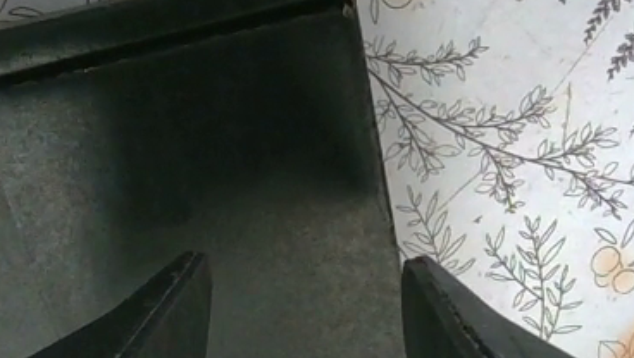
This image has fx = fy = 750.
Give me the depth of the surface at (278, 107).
Approximately 15.6 centimetres
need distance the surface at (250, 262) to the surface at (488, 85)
Approximately 7.6 centimetres
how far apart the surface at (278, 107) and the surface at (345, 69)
Approximately 1.6 centimetres
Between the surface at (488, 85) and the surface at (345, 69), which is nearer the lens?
The surface at (345, 69)
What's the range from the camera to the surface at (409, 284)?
Approximately 14.2 centimetres
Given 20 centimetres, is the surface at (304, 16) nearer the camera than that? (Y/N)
Y
